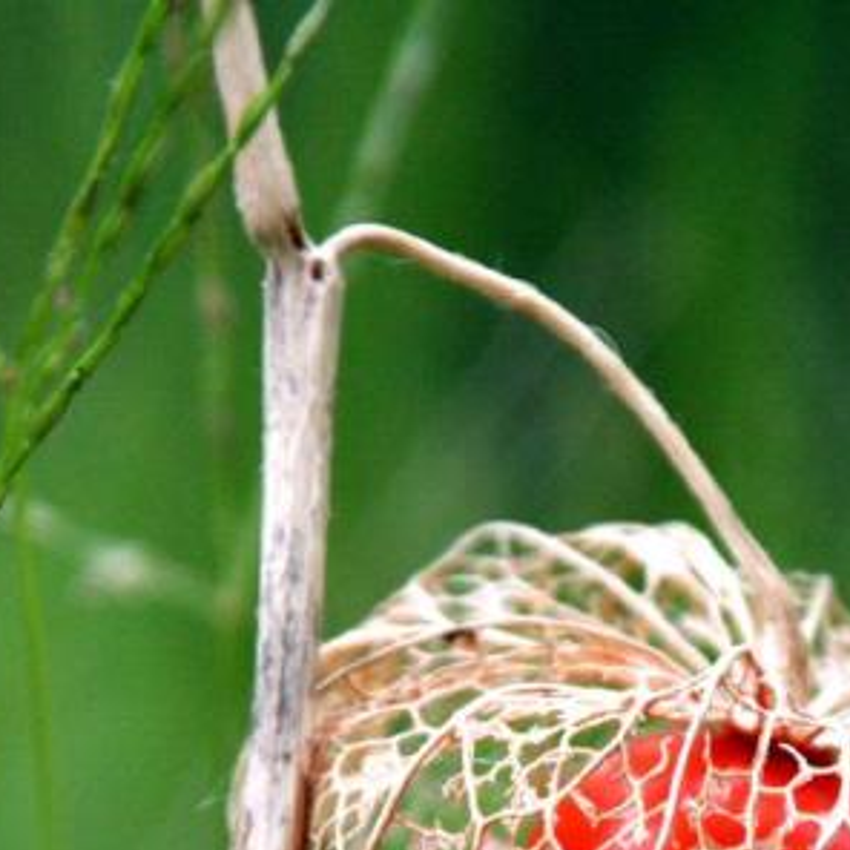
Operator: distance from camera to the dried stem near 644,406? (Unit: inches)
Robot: 6.2 inches
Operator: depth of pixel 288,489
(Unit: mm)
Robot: 150 millimetres
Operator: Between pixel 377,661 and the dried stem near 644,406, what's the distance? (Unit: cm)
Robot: 2.0 centimetres
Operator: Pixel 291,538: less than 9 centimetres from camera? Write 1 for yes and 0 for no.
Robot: 0
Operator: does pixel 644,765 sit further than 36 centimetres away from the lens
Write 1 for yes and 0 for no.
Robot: 0
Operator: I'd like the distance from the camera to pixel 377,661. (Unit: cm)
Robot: 17.1 centimetres
